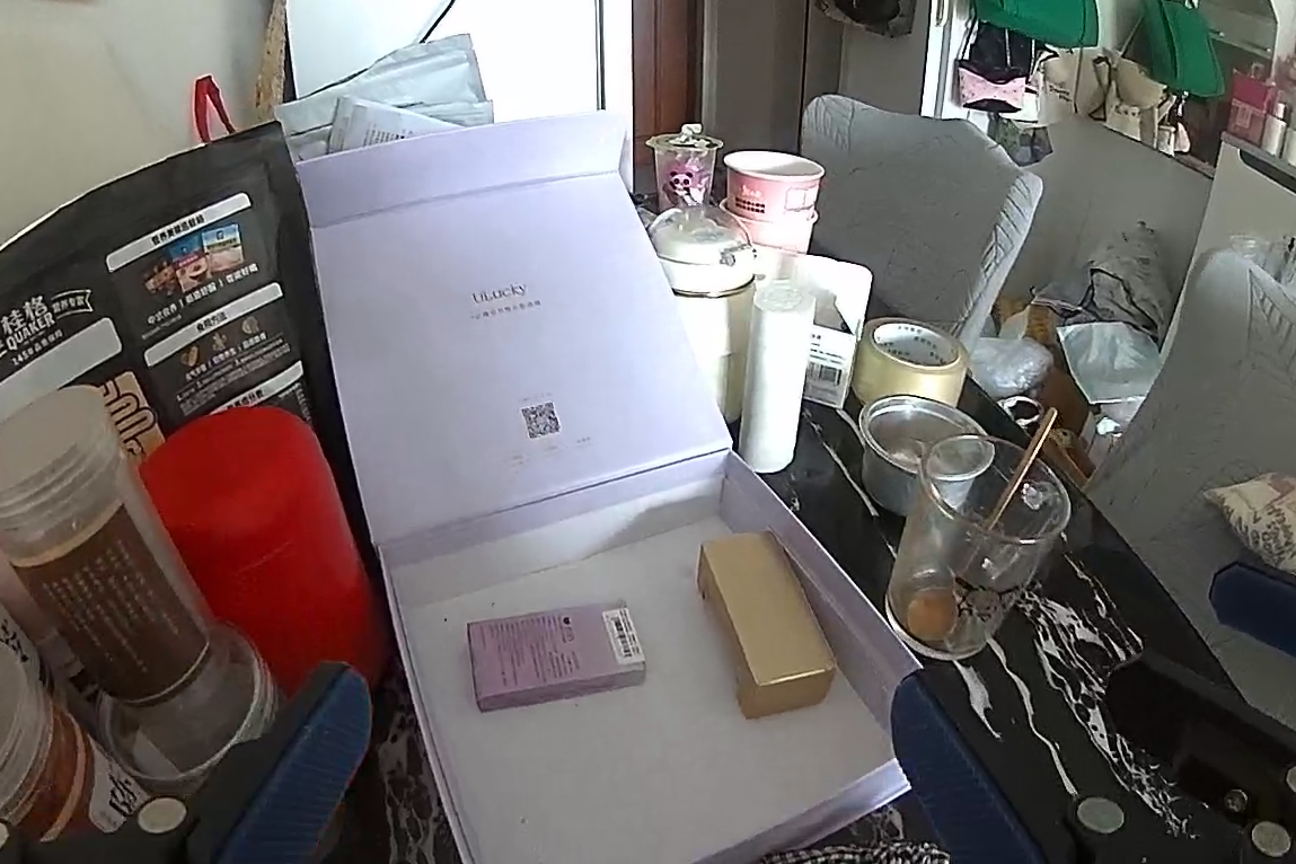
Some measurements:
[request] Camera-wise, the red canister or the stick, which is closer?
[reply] the red canister
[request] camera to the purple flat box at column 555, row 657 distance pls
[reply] approx. 35.4 centimeters
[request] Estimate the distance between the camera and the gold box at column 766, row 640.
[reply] approx. 33.6 centimeters
